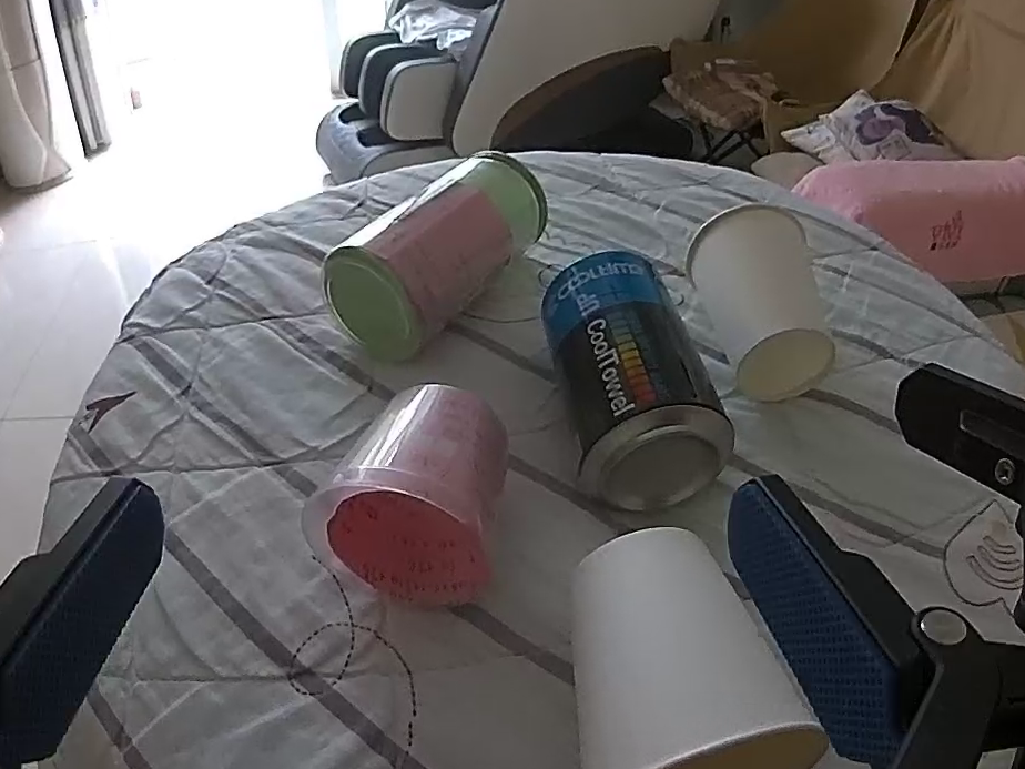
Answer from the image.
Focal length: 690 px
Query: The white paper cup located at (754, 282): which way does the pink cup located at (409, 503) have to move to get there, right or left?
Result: right
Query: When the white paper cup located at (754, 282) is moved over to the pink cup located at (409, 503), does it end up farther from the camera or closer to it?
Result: closer
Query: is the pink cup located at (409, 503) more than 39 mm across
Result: yep
